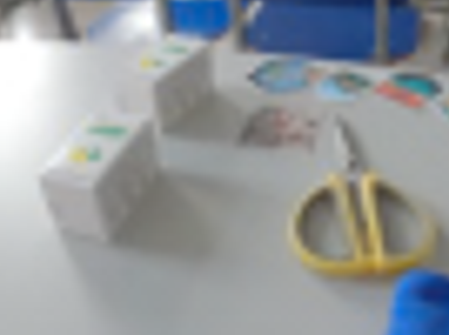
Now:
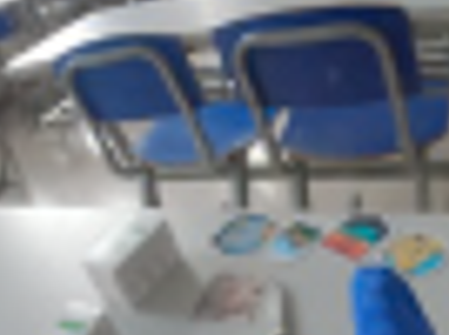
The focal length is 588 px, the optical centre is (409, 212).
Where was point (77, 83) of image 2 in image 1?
out of view
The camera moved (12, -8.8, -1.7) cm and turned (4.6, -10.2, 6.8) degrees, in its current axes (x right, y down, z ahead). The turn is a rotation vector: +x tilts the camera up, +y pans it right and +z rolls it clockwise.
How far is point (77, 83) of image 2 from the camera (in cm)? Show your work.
Same point in image 1: out of view, so can't triangulate
Estimated depth ≈ 113.9 cm
